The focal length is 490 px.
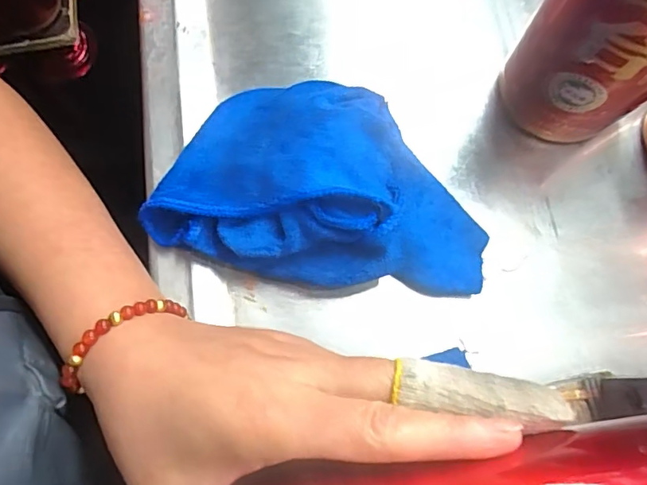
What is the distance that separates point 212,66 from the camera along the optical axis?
12.43 inches

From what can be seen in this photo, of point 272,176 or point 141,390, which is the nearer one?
point 141,390

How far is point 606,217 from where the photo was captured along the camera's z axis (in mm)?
450

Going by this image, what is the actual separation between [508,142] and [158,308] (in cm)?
23.8

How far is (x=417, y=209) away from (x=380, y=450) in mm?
149

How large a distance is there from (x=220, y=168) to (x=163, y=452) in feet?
0.478

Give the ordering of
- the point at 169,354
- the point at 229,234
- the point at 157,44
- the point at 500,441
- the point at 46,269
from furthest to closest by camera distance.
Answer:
the point at 157,44 → the point at 229,234 → the point at 46,269 → the point at 169,354 → the point at 500,441

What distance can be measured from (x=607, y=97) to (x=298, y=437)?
22.4cm

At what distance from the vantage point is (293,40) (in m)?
0.319

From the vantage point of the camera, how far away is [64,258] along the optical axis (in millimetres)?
219

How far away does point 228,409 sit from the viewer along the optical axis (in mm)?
171

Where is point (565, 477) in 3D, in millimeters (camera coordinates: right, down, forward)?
(78, 76, 163)

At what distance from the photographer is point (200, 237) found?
0.857 ft

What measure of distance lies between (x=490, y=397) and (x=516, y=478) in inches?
1.02

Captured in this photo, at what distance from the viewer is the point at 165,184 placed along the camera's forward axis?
265 mm

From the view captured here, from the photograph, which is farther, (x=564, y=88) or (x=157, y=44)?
(x=157, y=44)

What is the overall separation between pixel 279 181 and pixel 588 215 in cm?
33.7

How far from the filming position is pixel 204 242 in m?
0.262

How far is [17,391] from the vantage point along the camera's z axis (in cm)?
18.9

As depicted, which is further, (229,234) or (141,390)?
(229,234)

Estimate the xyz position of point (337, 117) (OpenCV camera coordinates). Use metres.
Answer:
(0.007, -0.063, 0.249)

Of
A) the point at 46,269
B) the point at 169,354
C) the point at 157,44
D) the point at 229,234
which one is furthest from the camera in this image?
the point at 157,44

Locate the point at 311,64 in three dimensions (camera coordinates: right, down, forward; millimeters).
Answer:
(-8, -113, 315)
